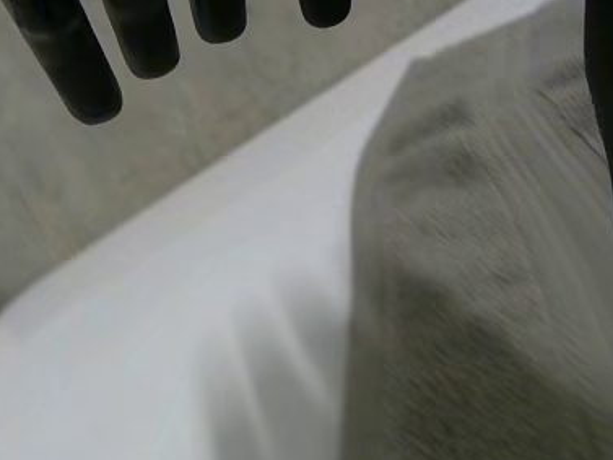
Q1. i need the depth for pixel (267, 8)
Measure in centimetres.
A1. The camera is 59.4 centimetres from pixel (267, 8).

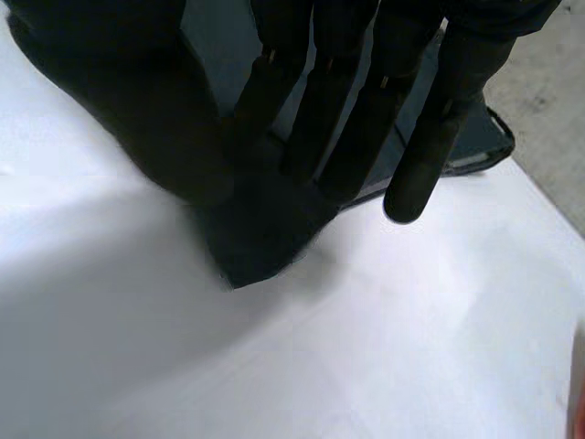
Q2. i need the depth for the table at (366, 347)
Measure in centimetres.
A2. The camera is 18.1 centimetres from the table at (366, 347).

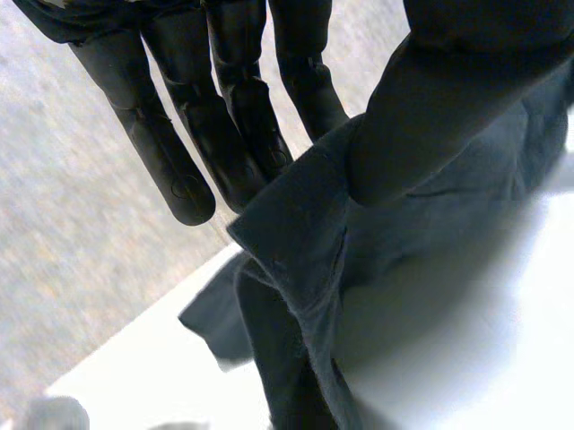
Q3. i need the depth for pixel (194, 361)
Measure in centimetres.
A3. The camera is 43.1 centimetres from pixel (194, 361).

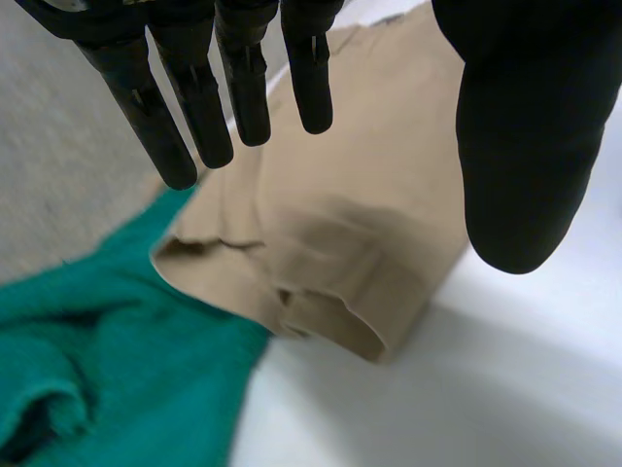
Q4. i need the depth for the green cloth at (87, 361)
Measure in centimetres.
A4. The camera is 25.6 centimetres from the green cloth at (87, 361).

